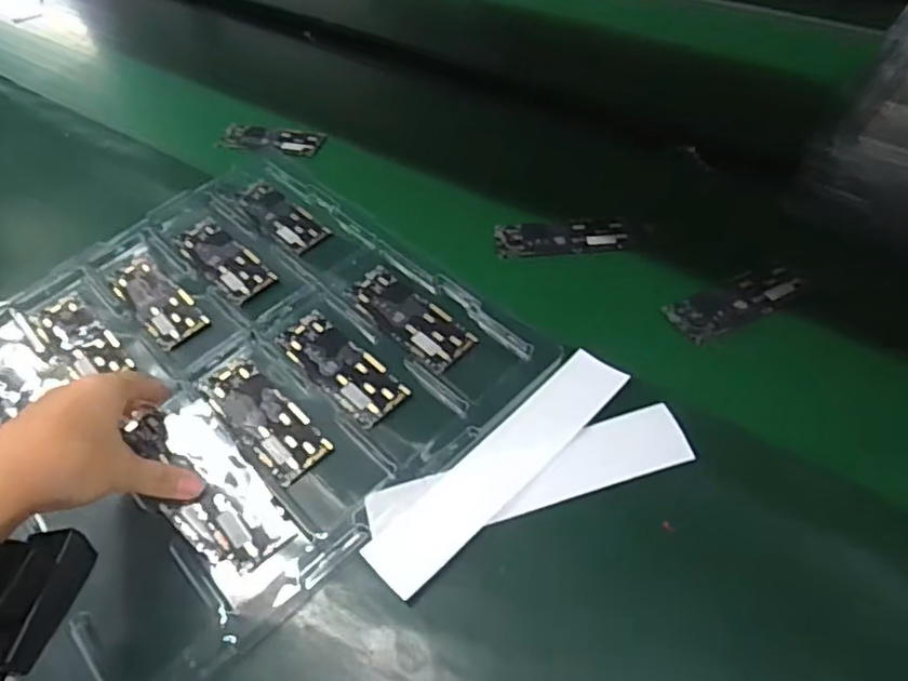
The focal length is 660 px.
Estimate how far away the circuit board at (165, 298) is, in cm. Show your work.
Endpoints: (126, 264), (189, 338)
Real size ≈ 8.7 cm
Size in the image = sqrt((189 - 126)^2 + (338 - 264)^2) = 97 px
Depth = focal length * real size / size in the image = 660 * 8.7 / 97 = 59.2 cm
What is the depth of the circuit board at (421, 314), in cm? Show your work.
Endpoints: (361, 277), (460, 358)
Real size ≈ 10.6 cm
Size in the image = sqrt((460 - 361)^2 + (358 - 277)^2) = 128 px
Depth = focal length * real size / size in the image = 660 * 10.6 / 128 = 54.7 cm
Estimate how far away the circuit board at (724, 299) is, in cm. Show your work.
Endpoints: (674, 328), (799, 277)
Real size ≈ 11.2 cm
Size in the image = sqrt((799 - 674)^2 + (328 - 277)^2) = 135 px
Depth = focal length * real size / size in the image = 660 * 11.2 / 135 = 54.8 cm
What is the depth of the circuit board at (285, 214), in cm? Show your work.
Endpoints: (244, 189), (317, 246)
Real size ≈ 8.9 cm
Size in the image = sqrt((317 - 244)^2 + (246 - 189)^2) = 93 px
Depth = focal length * real size / size in the image = 660 * 8.9 / 93 = 63.2 cm
